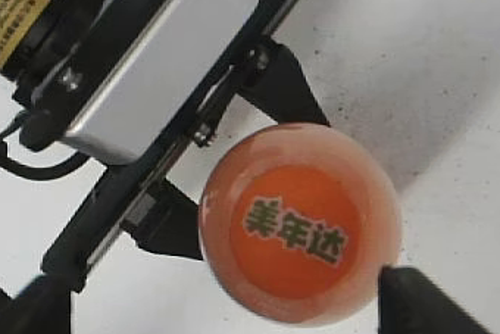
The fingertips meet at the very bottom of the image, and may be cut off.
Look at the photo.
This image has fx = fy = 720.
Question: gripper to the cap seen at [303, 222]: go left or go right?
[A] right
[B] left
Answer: A

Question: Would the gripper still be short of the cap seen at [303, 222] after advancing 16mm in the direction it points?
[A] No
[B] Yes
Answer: B

